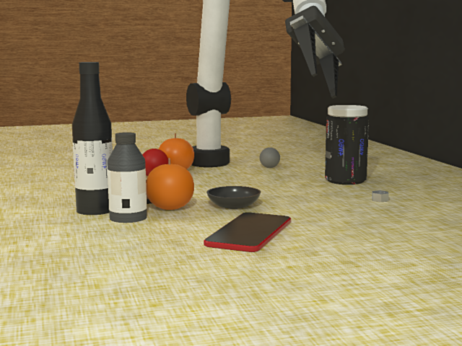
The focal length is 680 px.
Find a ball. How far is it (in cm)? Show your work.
Location: (269, 157)
Edges: (259, 157), (279, 157)
Size in the image = 279 - 259 = 20 px
True size ~ 4.1 cm
Depth = focal length * true size / size in the image = 680 * 4.1 / 20 = 139.4 cm
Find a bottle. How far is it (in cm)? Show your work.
Location: (91, 144)
Edges: (88, 62), (95, 214)
Size in the image = sqrt((95 - 88)**2 + (214 - 62)**2) = 152 px
True size ~ 23.1 cm
Depth = focal length * true size / size in the image = 680 * 23.1 / 152 = 103.3 cm
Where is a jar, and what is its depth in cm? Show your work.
Location: (346, 144)
Edges: (345, 184), (347, 105)
Size in the image = sqrt((347 - 345)**2 + (184 - 105)**2) = 79 px
True size ~ 14.2 cm
Depth = focal length * true size / size in the image = 680 * 14.2 / 79 = 122.2 cm
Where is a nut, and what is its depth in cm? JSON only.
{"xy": [380, 196], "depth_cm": 112.1}
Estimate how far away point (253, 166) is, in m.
1.424
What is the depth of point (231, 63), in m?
3.910
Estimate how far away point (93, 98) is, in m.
1.029
